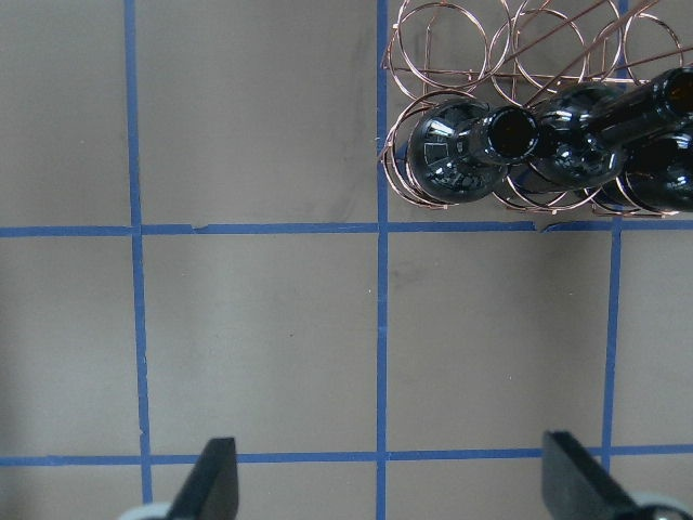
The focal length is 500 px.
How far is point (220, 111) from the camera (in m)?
0.488
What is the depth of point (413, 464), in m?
0.528
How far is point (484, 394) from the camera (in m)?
0.522
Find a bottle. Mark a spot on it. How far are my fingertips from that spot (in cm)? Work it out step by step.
Where the fingertips would meet: pixel (386, 444), depth ≈ 16.0 cm
Bottle: pixel (462, 145), depth ≈ 29.8 cm
Ahead = object depth - fingertip depth = 29.8 - 16.0 = 13.8 cm
Right of the fingertips ≈ 5.4 cm
Down from the fingertips ≈ -12.6 cm
Total distance = sqrt(ahead^2 + right^2 + down^2) = sqrt(13.8^2 + 5.4^2 + (-12.6)^2) = 19.5 cm
